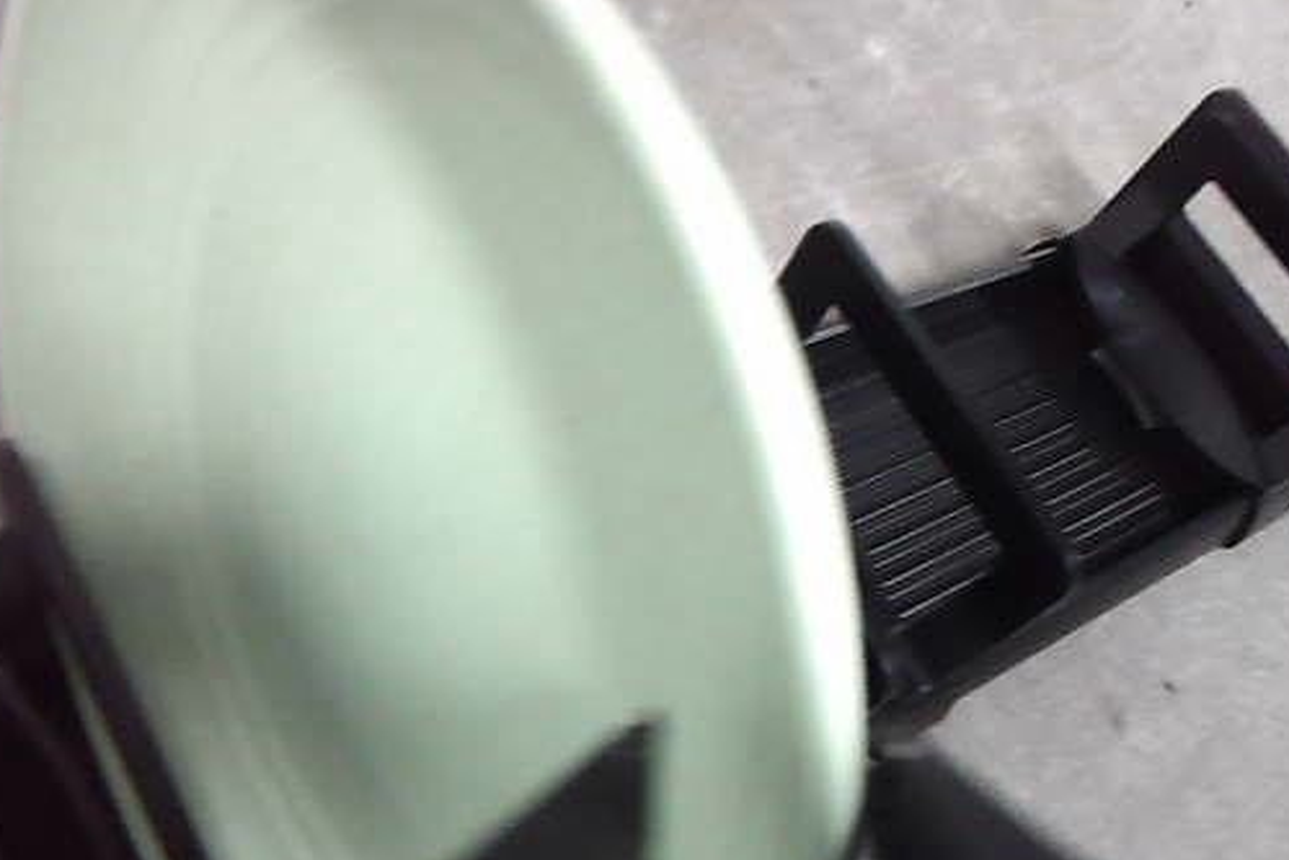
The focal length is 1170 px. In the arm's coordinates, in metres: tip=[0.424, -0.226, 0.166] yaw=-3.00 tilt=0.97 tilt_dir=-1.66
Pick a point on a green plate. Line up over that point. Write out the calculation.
Green plate: pixel (412, 411)
Spot straight below the gripper: (765, 752)
Error right in the picture: about -0.046 m
Error up in the picture: about 0.064 m
Picture right, in the arm's axes = (cos(yaw), sin(yaw)) = (cos(-3.00), sin(-3.00)) = (-0.990, -0.141)
Picture up, in the arm's axes = (-sin(yaw), cos(yaw)) = (0.141, -0.990)
Move = error right * picture right + error up * picture up = -0.046 * (-0.990, -0.141) + 0.064 * (0.141, -0.990) = (0.055, -0.057) m
Target = tip + move = (0.424, -0.226) + (0.055, -0.057) = (0.479, -0.283) m
Distance to move = sqrt(0.055^2 + (-0.057)^2) = 0.079 m
Lined up before the move (within 0.02 m)? 0.079 >= 0.02, so no
